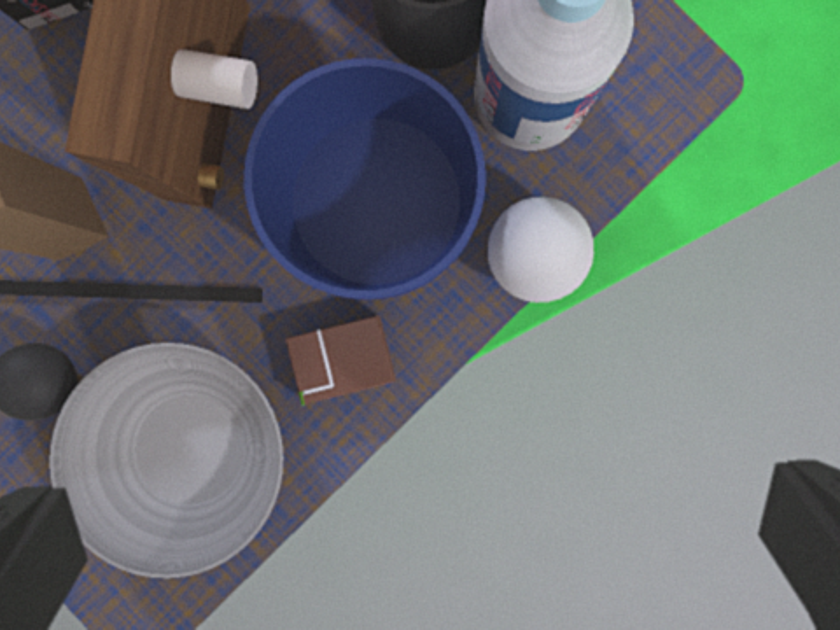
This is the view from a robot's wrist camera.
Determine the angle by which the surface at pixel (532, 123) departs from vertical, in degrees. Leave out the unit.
0

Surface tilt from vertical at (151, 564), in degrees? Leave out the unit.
27

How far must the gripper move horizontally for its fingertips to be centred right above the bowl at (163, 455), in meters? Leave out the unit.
0.148

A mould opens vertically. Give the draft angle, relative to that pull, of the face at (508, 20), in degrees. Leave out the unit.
37

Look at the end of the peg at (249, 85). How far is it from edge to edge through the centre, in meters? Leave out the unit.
0.022

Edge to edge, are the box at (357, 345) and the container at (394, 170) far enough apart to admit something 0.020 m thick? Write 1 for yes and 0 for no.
0

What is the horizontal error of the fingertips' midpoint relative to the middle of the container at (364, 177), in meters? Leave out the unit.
0.109

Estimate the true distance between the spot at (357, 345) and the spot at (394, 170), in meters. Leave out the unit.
0.105

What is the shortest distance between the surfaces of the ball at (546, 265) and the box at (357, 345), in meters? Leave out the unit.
0.068

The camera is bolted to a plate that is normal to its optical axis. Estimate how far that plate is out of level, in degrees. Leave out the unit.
2

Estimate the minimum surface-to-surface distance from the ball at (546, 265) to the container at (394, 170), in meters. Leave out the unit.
0.010

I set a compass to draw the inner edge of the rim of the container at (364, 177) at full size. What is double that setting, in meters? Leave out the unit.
0.112

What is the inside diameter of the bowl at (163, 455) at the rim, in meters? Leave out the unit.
0.119

